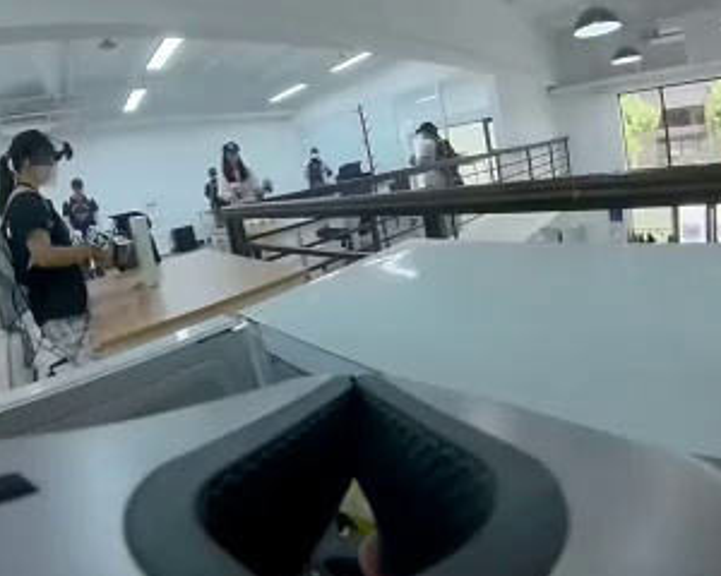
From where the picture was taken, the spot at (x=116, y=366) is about 25.8 cm away.
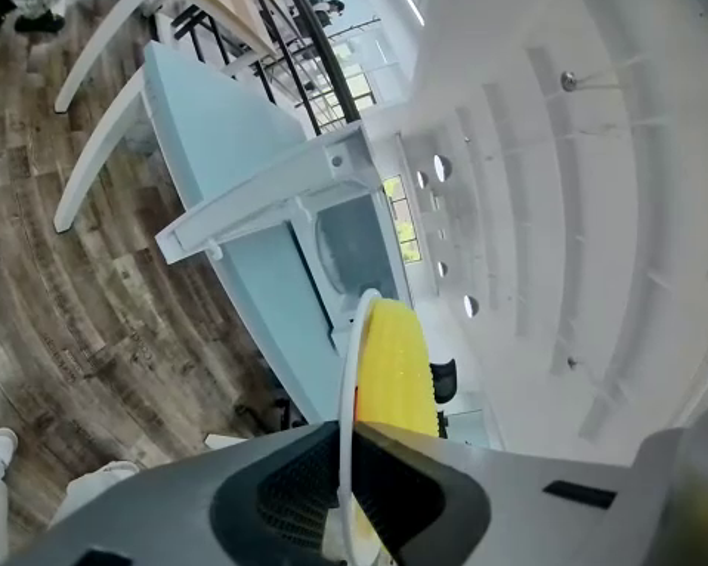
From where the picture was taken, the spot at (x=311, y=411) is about 46.7 cm away.
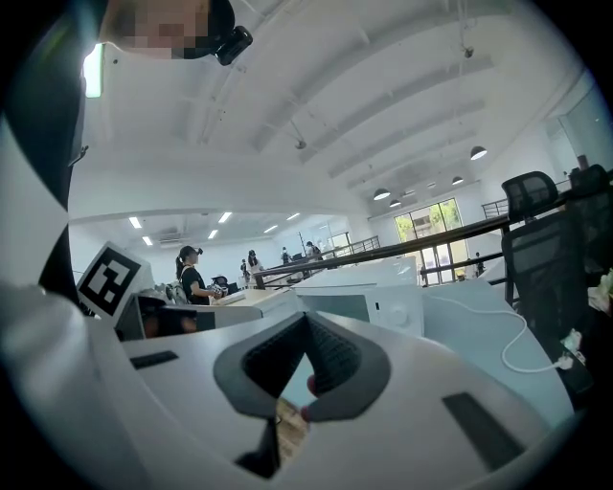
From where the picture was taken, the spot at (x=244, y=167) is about 270.4 cm away.
